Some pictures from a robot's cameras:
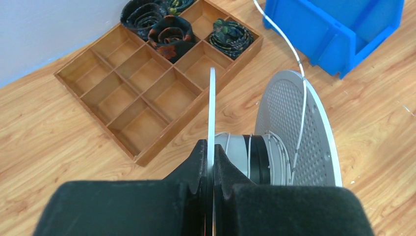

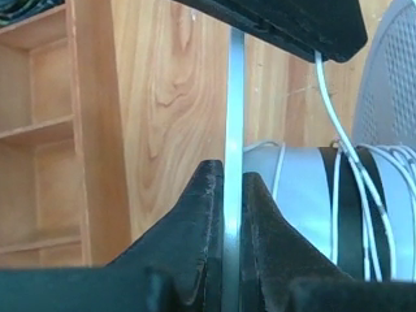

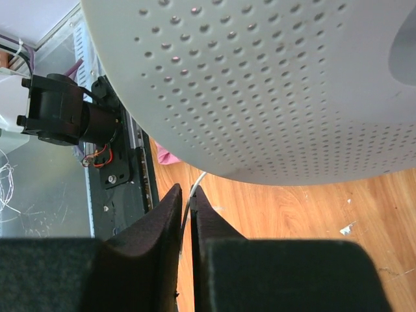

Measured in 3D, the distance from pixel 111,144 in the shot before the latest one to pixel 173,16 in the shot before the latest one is 11cm.
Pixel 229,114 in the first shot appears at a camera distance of 42cm.
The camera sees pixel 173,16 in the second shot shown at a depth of 43cm.
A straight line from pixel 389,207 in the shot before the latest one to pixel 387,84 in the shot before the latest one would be 6cm long.
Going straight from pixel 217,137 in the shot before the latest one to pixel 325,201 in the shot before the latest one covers 24cm.
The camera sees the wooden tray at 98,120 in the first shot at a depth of 38cm.
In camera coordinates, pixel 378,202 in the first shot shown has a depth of 35cm.
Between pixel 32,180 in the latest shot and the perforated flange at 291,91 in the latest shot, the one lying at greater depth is pixel 32,180 in the latest shot.
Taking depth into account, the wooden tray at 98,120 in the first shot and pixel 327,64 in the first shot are 46cm apart.
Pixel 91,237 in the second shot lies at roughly 39cm from the camera.
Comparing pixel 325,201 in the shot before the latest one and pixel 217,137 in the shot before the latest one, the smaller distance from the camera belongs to pixel 325,201 in the shot before the latest one.
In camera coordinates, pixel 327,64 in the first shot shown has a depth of 43cm.
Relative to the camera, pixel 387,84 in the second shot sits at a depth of 21cm.
